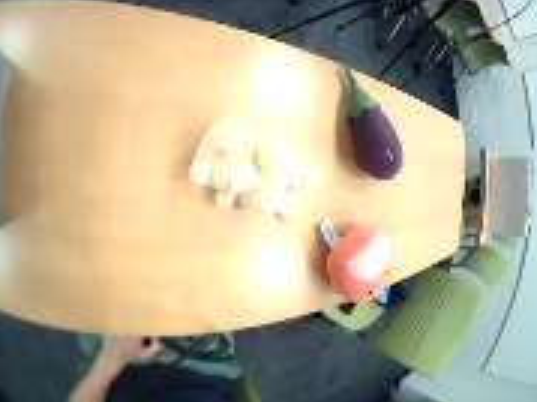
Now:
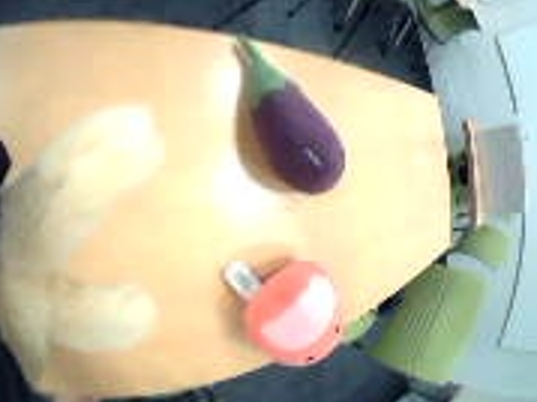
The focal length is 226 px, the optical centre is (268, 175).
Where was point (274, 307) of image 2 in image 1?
[353, 249]
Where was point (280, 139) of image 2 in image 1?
[369, 142]
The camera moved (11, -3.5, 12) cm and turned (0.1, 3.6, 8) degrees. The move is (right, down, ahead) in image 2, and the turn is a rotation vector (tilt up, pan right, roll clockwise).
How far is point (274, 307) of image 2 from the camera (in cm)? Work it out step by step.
Same point in image 1: (353, 249)
Lens distortion: too large to triangulate
Estimated depth ≈ 17.8 cm
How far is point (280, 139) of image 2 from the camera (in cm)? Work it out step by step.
Same point in image 1: (369, 142)
Lens distortion: too large to triangulate
Estimated depth ≈ 20.3 cm
